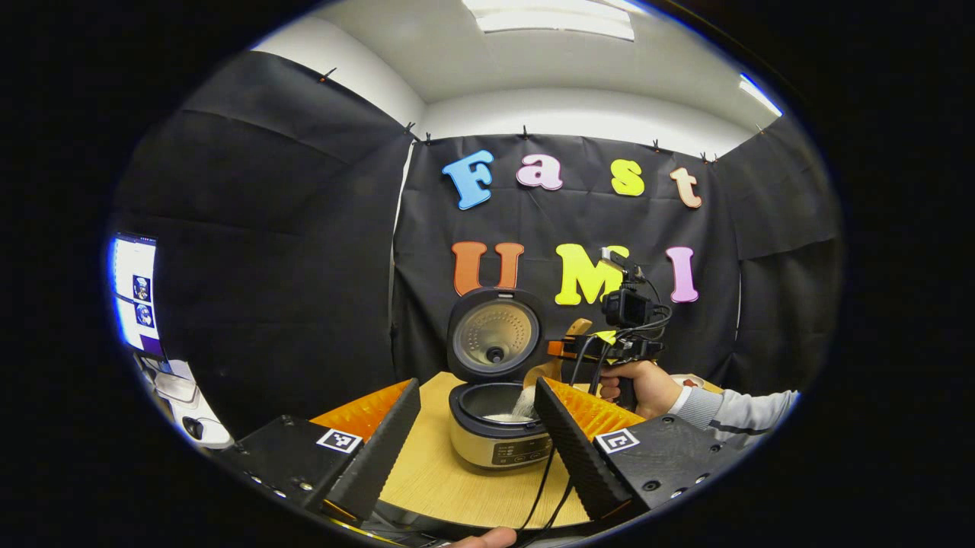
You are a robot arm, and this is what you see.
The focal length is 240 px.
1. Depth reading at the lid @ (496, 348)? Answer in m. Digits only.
0.540
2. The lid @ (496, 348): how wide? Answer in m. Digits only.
0.216
